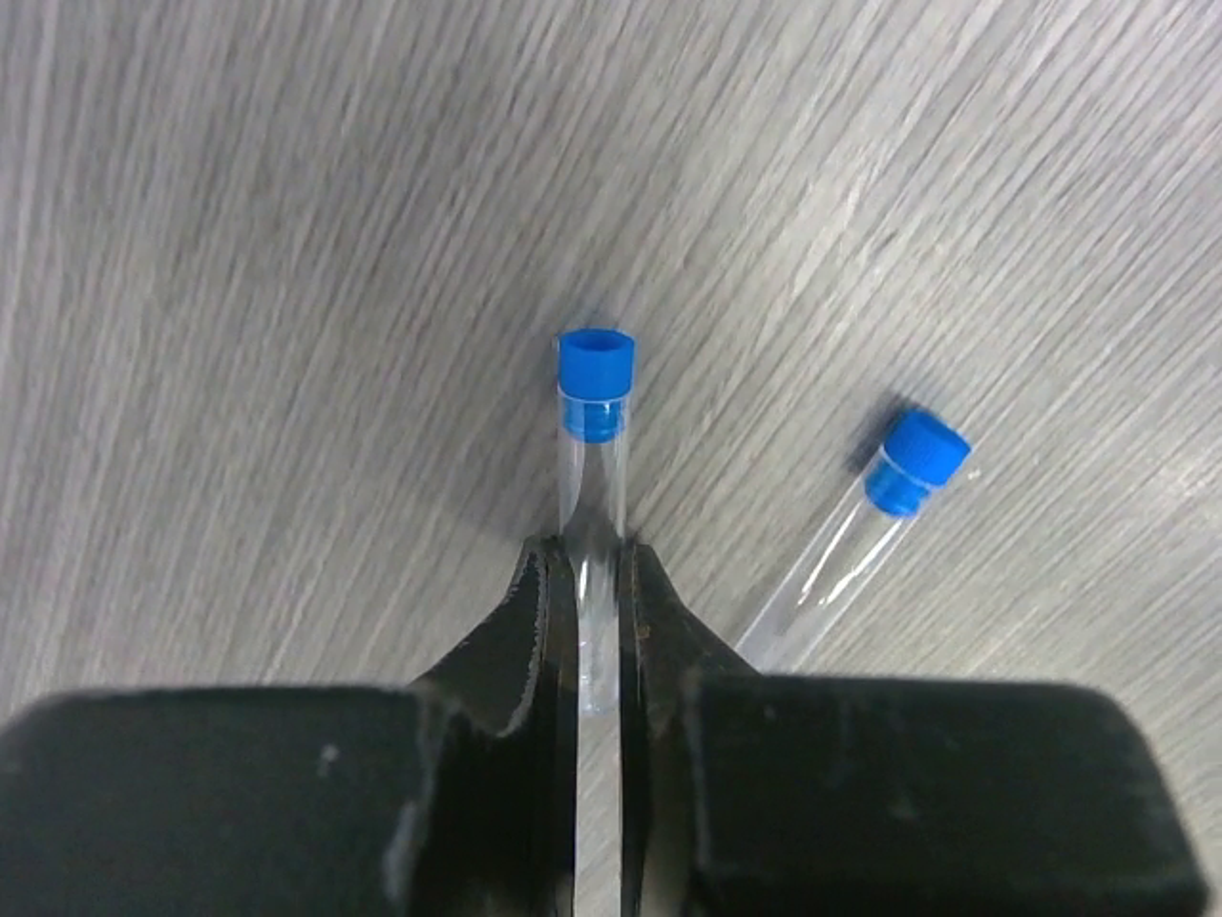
Suppose the blue cap @ column 923, row 449 gets carried past the blue-capped tube @ column 596, row 354 to its far side. Would it go right or left across the image?
Left
Suppose the blue-capped tube @ column 596, row 354 leans over sideways onto the blue cap @ column 923, row 449. Which side of the blue-capped tube @ column 596, row 354 should be propped, left or right, camera's view?
Right
